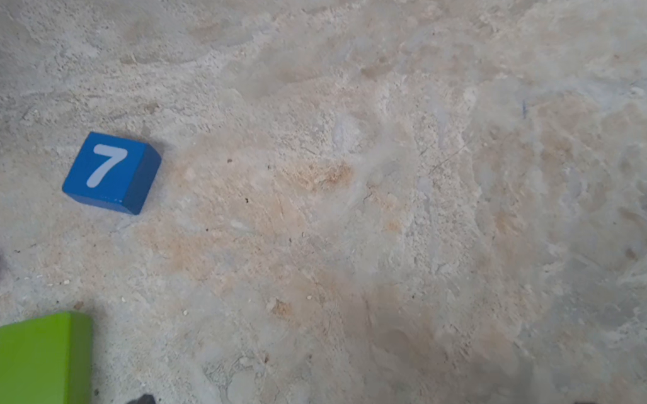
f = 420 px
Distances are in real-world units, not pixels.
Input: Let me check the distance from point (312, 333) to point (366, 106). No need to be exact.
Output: The distance is about 11 centimeters.
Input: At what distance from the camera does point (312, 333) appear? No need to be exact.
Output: The camera is 18 centimeters from point (312, 333).
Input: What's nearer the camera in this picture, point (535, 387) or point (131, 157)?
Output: That's point (535, 387).
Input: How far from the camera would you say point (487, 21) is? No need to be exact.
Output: Its depth is about 23 centimeters.
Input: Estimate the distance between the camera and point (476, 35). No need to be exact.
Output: Roughly 23 centimeters.
